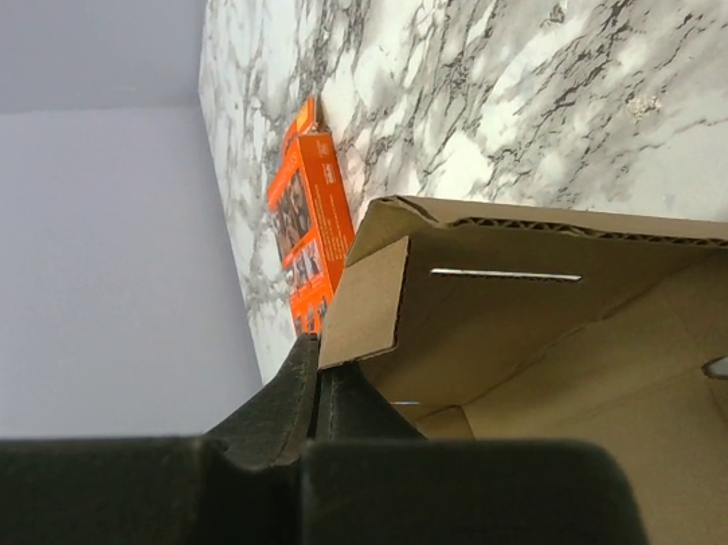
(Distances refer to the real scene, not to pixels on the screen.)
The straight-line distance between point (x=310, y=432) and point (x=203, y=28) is 74.4 centimetres.
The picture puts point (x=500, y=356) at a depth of 17.5 centimetres.
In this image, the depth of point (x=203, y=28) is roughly 70.4 centimetres.
